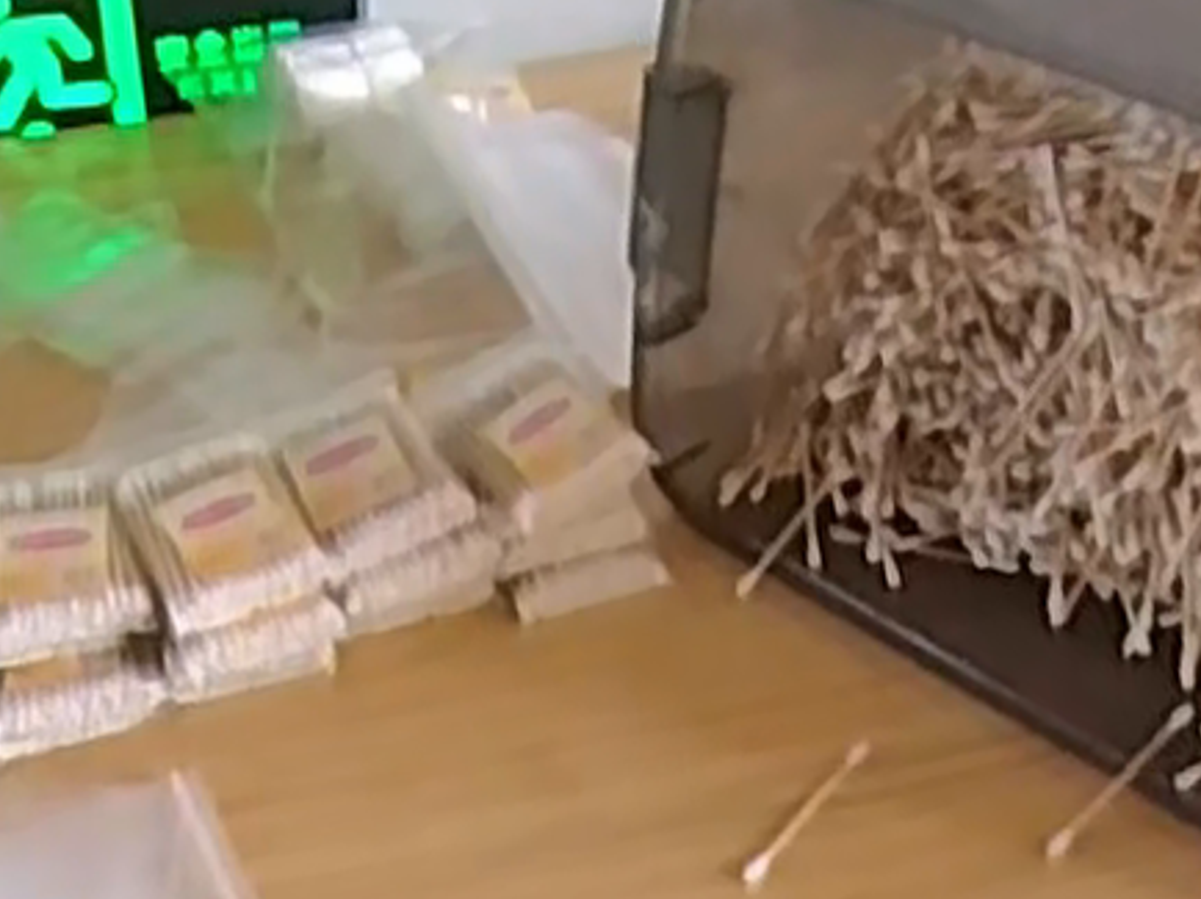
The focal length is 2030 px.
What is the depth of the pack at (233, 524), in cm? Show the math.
Edge pixels: (187, 449), (253, 616)
Real span ≈ 6.3 cm
Span in the image = sqrt((253 - 187)^2 + (616 - 449)^2) = 180 px
Distance from the camera = focal length * real span / span in the image = 2030 * 6.3 / 180 = 71.0 cm
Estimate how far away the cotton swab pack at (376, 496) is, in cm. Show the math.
Edge pixels: (303, 514), (436, 452)
Real span ≈ 5.3 cm
Span in the image = sqrt((436 - 303)^2 + (514 - 452)^2) = 147 px
Distance from the camera = focal length * real span / span in the image = 2030 * 5.3 / 147 = 73.2 cm
